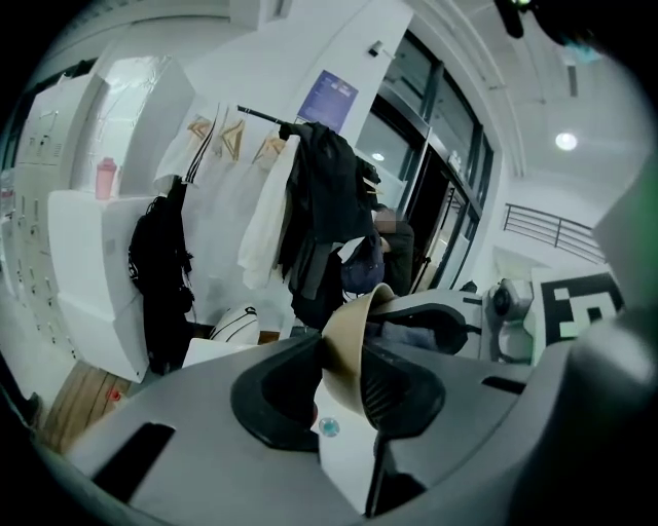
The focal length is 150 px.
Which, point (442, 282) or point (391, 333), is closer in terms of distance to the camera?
point (391, 333)

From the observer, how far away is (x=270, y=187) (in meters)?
0.529

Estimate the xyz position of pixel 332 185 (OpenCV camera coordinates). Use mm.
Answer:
(0, -308, 605)

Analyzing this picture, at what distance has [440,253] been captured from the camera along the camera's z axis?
2416 mm

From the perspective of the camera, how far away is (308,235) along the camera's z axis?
0.718 m

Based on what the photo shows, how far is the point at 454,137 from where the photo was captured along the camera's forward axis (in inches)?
64.49

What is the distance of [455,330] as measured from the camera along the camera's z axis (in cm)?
9.4

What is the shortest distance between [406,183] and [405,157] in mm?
363

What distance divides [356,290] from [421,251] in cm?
178.8

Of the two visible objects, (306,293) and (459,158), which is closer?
(306,293)

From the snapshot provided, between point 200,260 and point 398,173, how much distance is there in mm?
2107

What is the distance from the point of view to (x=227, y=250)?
2.834 feet

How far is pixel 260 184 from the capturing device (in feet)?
2.696

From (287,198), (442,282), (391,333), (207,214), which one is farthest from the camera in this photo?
(442,282)

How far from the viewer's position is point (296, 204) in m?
0.610

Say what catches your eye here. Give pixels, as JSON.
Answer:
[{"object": "bowl", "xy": [348, 334]}]

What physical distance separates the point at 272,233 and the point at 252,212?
1.364ft

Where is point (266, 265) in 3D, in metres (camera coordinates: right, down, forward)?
(-0.284, 0.025, 0.641)
